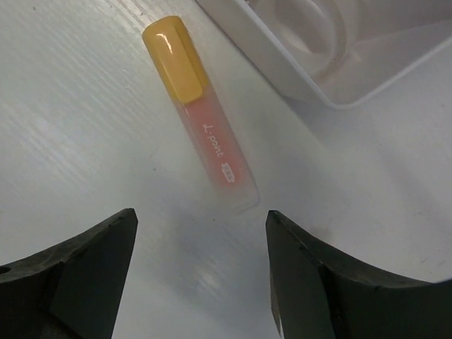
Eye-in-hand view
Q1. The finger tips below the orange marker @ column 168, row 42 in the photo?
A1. Yes.

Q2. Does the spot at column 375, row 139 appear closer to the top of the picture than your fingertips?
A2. Yes.

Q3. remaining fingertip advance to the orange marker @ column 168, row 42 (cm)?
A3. The orange marker @ column 168, row 42 is 7.6 cm ahead.

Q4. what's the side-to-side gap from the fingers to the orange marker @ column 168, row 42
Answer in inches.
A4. Just about 0.7 in left.

